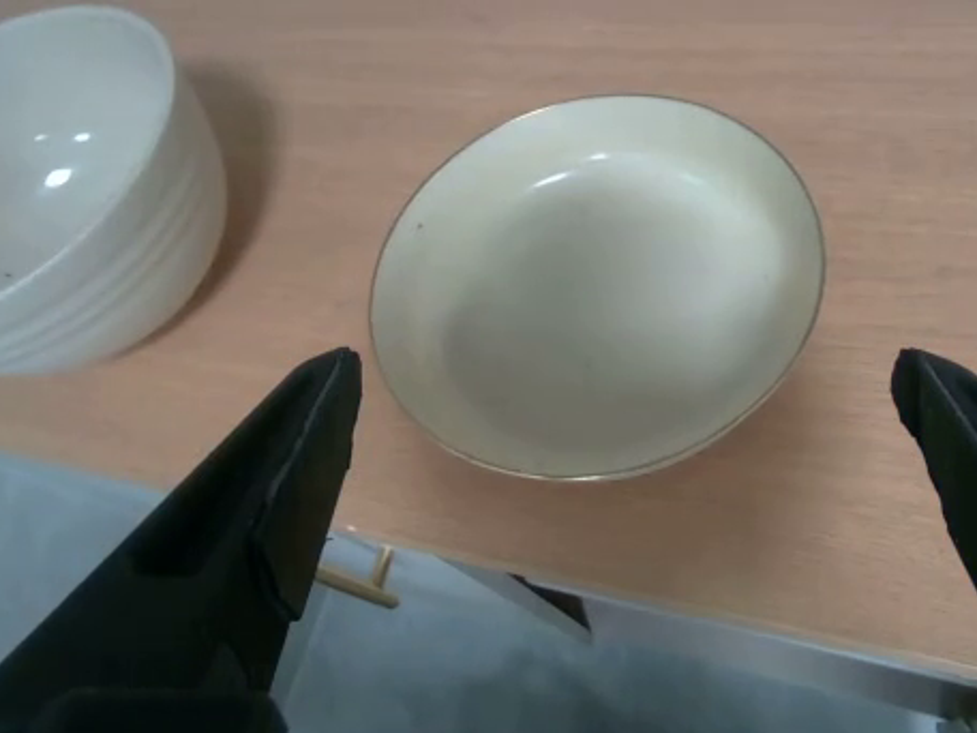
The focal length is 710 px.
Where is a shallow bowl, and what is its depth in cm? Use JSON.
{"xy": [594, 279], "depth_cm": 25.3}
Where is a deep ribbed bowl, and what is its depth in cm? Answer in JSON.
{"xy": [37, 193], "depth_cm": 29.1}
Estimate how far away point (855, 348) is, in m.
0.223
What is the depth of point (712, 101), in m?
0.285
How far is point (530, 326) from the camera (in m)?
0.249
